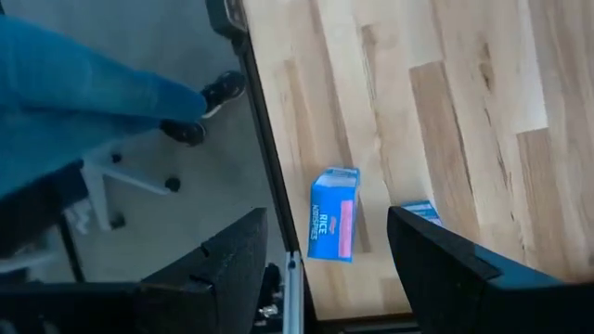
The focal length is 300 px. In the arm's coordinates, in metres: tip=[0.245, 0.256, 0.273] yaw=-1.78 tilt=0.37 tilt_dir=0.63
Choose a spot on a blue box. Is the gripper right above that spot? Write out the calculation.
Blue box: pixel (332, 213)
Spot straight below the gripper: (373, 156)
Gap right in the image ≈ -0.028 m
Gap up in the image ≈ -0.042 m
Image right, in the arm's axes = (cos(yaw), sin(yaw)) = (cos(-1.78), sin(-1.78)) = (-0.208, -0.978)
Image up, in the arm's axes = (-sin(yaw), cos(yaw)) = (0.978, -0.208)
Move = gap right · image right + gap up · image up = -0.028 · (-0.208, -0.978) + (-0.042) · (0.978, -0.208) = (-0.035, 0.036) m
Target = tip + move = (0.245, 0.256) + (-0.035, 0.036) = (0.210, 0.292) m
Length of the move = √((-0.035)² + 0.036²) = 0.050 m
Lined up (within 0.02 m)? 0.050 ≥ 0.02, so no
